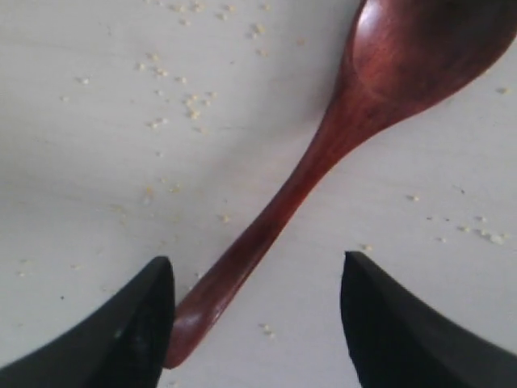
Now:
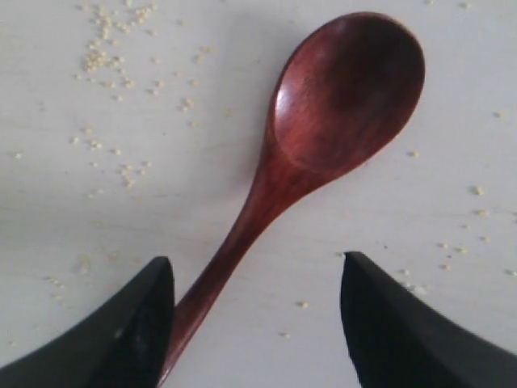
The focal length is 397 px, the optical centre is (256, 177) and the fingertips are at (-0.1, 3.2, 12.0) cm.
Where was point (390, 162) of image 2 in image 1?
[478, 99]
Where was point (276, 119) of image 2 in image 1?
[355, 45]
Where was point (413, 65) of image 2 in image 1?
out of view
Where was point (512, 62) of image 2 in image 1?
out of view
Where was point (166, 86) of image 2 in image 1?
[236, 10]
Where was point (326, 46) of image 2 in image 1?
out of view
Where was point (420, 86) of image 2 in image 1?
out of view
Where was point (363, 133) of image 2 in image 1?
[452, 64]
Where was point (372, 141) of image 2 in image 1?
[462, 73]
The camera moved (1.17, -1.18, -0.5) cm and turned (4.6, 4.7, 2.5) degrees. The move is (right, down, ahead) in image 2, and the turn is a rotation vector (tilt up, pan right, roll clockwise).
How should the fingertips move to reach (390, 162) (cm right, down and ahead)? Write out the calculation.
Match in image 1: (478, 99)
Lens distortion: small
Without the rotation = (478, 99) rotated by (-4.6, -4.7, -2.5) degrees = (432, 126)
Shift in x = 432 − 390 = 42 px
Pixels from centre = 432 − 256 = 176 px
Depth = (focal length × move right − pixels from centre × move ahead) ÷ shift = (397 × 1.17 − 176 × (-0.5)) ÷ 42 = (464.49 − (-88)) ÷ 42 = 552.49 ÷ 42 = 13.2 cm
Right of the camera = (x − centre x) × depth ÷ focal length = (390 − 256) × 13.2 ÷ 397 = 4.5 cm
Down from the camera = (y − centre y) × depth ÷ focal length = (162 − 177) × 13.2 ÷ 397 = -0.5 cm
Offset = (right, down, depth) − fingertips = (4.5, -0.5, 13.2) − (-0.1, 3.2, 12.0) = (4.6, -3.7, 1.2) cm
Would closing now pinch that exact spot? no
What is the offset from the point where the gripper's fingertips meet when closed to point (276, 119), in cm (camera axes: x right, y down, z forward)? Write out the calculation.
Match in image 1: (355, 45)
Lens distortion: small
Without the rotation = (355, 45) rotated by (-4.6, -4.7, -2.5) degrees = (314, 78)
Shift in y = 78 − 119 = -41 px
Pixels from centre = 78 − 177 = -99 px
Depth = (focal length × move down − pixels from centre × move ahead) ÷ shift = (397 × (-1.18) − (-99) × (-0.5)) ÷ (-41) = (-468.46 − 49.5) ÷ (-41) = -517.96 ÷ (-41) = 12.6 cm
Right of the camera = (x − centre x) × depth ÷ focal length = (276 − 256) × 12.6 ÷ 397 = 0.6 cm
Down from the camera = (y − centre y) × depth ÷ focal length = (119 − 177) × 12.6 ÷ 397 = -1.8 cm
Offset = (right, down, depth) − fingertips = (0.6, -1.8, 12.6) − (-0.1, 3.2, 12.0) = (0.7, -5.0, 0.6) cm
Would closing now pinch that exact spot? no
